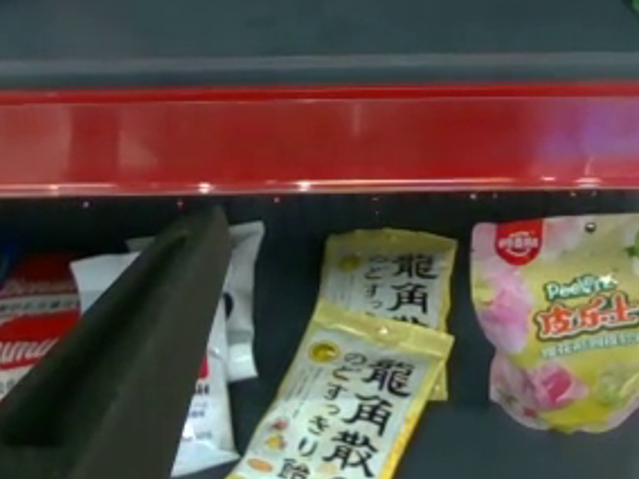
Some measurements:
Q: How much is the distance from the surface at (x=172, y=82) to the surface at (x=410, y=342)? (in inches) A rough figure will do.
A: 18
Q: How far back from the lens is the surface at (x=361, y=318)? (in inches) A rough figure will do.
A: 28
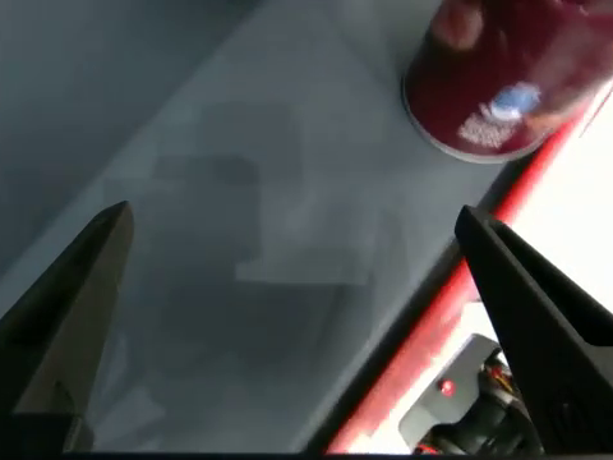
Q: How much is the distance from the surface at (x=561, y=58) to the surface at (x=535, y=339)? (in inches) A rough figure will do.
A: 3
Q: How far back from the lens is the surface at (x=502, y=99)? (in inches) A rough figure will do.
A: 6
